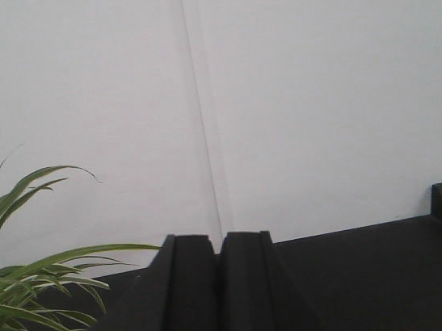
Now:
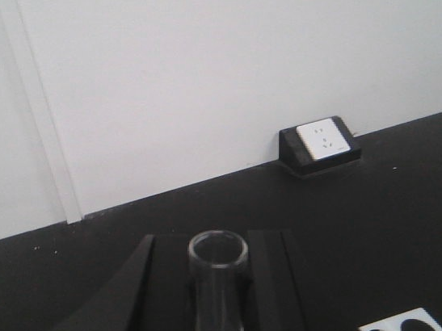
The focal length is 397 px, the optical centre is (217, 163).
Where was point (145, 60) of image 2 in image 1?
[303, 116]
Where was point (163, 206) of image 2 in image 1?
[311, 248]
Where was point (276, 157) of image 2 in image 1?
[429, 212]
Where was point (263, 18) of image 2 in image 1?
[419, 77]
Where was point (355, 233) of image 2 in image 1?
out of view
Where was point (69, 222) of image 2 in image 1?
hidden
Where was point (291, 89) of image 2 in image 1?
out of view
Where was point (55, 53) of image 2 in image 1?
[232, 110]
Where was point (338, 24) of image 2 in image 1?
out of view
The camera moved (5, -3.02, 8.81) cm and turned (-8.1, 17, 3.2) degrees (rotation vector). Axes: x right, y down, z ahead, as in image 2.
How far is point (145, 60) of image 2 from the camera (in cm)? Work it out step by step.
Same point in image 1: (303, 116)
Lens distortion: small
Without the rotation = (303, 116) rotated by (8.1, -17, -3.2) degrees = (180, 57)
Parallax in x = 180 - 145 = 35 px
Pixels from centre = 180 - 217 = -37 px
Depth = (focal length · move right - pixels from centre · move ahead) / parallax = (397 · 5 - (-37) · 8.81) / 35 = (1985 - (-325.97)) / 35 = 2310.97 / 35 = 66.0 cm
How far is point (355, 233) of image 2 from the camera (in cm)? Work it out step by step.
Same point in image 1: out of view, so can't triangulate
Depth by eye ≈ 63.3 cm
